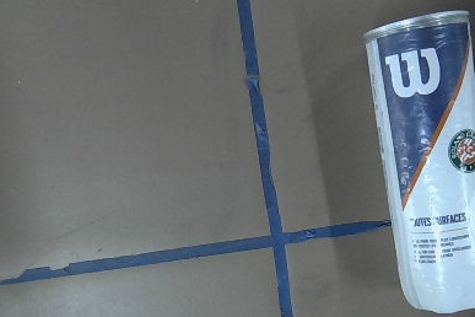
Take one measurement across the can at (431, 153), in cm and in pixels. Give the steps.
Actual size ≈ 21.2 cm
Endpoints: (416, 17), (450, 312)
Size in pixels = sqrt((450 - 416)^2 + (312 - 17)^2) = 297 px
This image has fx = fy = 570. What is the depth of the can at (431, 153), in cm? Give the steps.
Depth = focal length * actual size / size in pixels = 570 * 21.2 / 297 = 40.7 cm
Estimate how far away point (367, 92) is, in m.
0.460
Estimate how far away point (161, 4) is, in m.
0.443
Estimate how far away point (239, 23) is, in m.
0.448
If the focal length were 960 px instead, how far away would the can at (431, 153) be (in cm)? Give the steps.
Depth = focal length * actual size / size in pixels = 960 * 21.2 / 297 = 68.5 cm
